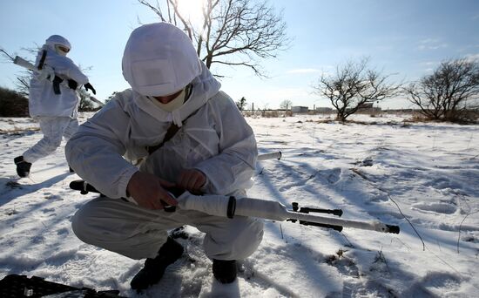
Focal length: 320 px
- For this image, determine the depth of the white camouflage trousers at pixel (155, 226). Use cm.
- 117.3 centimeters from the camera.
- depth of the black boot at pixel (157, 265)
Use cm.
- 117.4 centimeters.
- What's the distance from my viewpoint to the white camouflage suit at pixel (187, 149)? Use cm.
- 117.1 centimeters or so.
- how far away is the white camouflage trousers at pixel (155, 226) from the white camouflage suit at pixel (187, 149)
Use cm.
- roughly 30.6 centimeters
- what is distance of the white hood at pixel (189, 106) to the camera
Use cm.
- Its depth is about 111.8 centimeters.
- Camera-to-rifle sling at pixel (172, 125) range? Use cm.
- About 113.7 centimeters.
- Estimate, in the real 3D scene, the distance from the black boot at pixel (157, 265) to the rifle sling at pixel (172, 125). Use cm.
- 51.6 centimeters or so.
